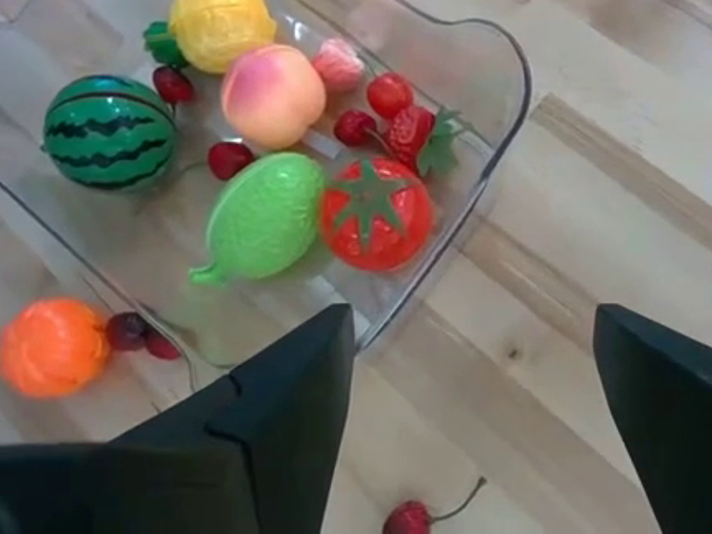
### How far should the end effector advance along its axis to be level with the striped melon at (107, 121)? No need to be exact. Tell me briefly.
Close to 0.17 m.

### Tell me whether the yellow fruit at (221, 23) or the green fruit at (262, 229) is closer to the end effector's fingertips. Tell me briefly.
Should be the green fruit.

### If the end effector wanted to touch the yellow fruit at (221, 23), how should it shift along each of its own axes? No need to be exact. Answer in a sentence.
Move 0.13 m left, 0.06 m up and 0.21 m forward.

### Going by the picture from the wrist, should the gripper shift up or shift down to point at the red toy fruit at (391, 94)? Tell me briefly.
Direction: up.

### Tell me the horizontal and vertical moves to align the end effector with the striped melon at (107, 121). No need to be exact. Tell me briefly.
Just 0.18 m left and 0.02 m up.

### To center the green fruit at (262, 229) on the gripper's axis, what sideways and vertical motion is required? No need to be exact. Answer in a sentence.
Aligning the claw with the green fruit at (262, 229) in the gripper frame takes 0.09 m left and 0.03 m down.

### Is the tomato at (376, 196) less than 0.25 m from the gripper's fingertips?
yes

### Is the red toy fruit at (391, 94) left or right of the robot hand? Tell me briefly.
Left, as far as I can tell.

